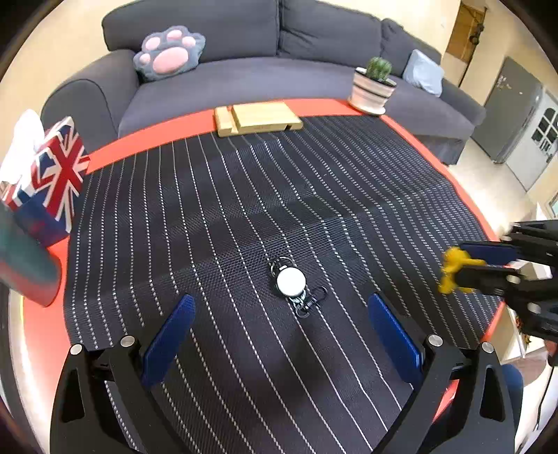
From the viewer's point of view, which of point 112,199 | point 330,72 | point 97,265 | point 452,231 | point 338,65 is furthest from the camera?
point 338,65

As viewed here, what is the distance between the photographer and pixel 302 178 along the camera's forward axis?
0.242m

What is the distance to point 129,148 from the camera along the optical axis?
251mm

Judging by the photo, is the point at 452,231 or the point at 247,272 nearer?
the point at 247,272

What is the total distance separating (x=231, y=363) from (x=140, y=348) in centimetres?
9.2

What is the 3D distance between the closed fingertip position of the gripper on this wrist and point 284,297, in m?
0.039

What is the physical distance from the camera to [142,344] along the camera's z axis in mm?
63

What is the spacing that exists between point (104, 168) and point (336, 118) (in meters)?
0.404

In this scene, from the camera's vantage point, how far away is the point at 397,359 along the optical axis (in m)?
0.072

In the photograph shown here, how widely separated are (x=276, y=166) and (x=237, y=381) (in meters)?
0.226

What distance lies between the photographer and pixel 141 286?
0.491ft

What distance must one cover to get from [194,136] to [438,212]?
0.371 m

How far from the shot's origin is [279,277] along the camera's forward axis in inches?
6.38

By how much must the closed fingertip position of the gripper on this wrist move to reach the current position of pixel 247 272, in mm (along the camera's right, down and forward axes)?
(-27, -6, 42)

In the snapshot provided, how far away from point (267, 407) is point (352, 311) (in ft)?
0.341

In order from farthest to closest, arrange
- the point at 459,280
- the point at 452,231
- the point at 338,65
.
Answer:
the point at 338,65
the point at 452,231
the point at 459,280

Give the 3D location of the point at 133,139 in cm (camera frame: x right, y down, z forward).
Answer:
(-24.5, -16.0, 26.5)

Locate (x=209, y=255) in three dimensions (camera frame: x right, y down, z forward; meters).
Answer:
(-0.061, 0.015, 0.174)

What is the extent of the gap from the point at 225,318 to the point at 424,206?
277 mm

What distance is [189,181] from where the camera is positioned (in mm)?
222

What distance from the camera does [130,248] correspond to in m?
0.171

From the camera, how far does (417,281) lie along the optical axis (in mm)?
188

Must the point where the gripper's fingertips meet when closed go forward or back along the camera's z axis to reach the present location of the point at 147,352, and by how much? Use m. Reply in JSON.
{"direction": "back", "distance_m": 0.071}

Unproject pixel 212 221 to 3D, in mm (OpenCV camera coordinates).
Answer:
(-66, -15, 198)

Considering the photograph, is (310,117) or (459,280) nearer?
(459,280)

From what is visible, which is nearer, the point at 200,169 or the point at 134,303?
the point at 134,303

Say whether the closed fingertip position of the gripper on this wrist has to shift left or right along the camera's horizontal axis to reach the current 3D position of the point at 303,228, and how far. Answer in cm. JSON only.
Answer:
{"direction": "right", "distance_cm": 2.1}
